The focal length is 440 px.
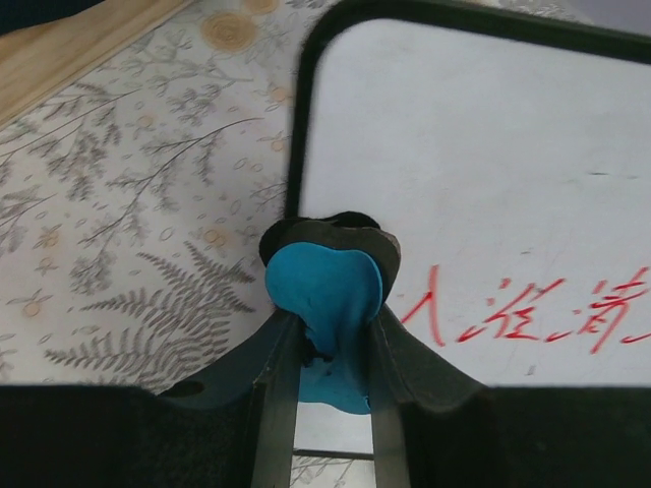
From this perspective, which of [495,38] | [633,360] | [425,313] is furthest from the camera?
[633,360]

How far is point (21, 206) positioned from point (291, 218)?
0.710ft

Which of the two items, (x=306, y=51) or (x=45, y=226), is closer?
(x=306, y=51)

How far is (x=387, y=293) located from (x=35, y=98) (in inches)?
10.89

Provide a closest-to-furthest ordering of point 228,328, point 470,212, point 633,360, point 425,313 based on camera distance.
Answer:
point 470,212
point 425,313
point 633,360
point 228,328

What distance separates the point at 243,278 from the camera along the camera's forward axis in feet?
0.881

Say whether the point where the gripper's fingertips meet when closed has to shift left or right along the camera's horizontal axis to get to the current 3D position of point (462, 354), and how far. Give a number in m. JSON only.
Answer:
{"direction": "right", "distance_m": 0.050}

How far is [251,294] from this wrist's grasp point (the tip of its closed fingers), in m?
0.127

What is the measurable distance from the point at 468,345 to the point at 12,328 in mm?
238

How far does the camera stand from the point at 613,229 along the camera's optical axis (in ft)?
0.439

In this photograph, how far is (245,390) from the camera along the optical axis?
0.073 metres

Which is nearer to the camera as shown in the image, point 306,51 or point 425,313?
point 306,51

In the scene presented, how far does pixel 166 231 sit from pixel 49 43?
0.129 metres

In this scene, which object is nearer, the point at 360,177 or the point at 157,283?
the point at 360,177

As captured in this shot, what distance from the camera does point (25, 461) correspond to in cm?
3.1

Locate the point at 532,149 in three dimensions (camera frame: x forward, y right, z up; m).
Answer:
(0.117, 0.057, 0.026)

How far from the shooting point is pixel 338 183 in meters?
0.123

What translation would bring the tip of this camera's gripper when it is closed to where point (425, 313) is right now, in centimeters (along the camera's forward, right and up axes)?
(0.6, 3.2, -0.4)

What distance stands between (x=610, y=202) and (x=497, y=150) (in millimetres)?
42

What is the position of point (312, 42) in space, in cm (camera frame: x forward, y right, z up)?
(10.5, -0.3, 4.8)

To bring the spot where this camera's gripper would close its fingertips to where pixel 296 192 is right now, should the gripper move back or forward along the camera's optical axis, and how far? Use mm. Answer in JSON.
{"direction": "back", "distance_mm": 24}

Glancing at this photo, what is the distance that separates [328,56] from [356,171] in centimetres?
3.1

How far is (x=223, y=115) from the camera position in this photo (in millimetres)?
303

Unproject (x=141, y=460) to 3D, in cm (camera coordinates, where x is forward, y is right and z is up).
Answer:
(3.7, -1.5, -1.8)

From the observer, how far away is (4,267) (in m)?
0.253

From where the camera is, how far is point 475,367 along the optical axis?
176 mm

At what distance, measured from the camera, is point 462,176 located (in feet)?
0.401
